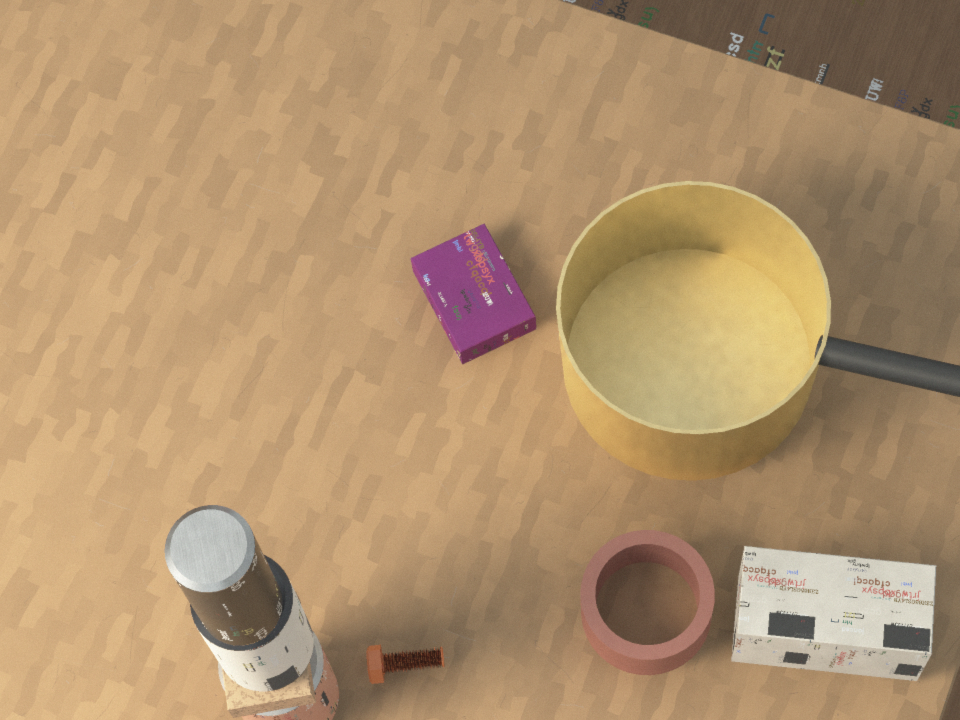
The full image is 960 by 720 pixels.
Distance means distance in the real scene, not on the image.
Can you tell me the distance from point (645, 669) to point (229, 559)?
45.1 centimetres

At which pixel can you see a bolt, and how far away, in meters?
(399, 661), 1.695 meters

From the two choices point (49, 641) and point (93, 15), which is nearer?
point (49, 641)

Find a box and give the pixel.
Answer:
(473,293)

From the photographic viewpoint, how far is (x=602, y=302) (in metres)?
1.80

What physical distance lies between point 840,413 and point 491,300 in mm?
282

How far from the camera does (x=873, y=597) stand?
1628 mm

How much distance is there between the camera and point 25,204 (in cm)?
186.5

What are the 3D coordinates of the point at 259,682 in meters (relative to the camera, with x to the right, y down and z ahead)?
(-0.147, 0.216, 1.540)

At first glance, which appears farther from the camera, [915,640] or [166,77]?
[166,77]

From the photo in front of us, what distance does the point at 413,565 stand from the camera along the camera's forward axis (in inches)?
68.48

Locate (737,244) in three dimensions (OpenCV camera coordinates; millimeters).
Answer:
(200, -90, 1789)

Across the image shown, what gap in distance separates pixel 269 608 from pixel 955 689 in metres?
1.35

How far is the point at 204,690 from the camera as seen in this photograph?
5.618 ft

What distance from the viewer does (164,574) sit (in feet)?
5.73

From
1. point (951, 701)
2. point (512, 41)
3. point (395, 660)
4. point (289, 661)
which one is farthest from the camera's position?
point (951, 701)

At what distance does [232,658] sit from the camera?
1.48m

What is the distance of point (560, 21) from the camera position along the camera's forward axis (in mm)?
1902

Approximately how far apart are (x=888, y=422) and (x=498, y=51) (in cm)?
44.4
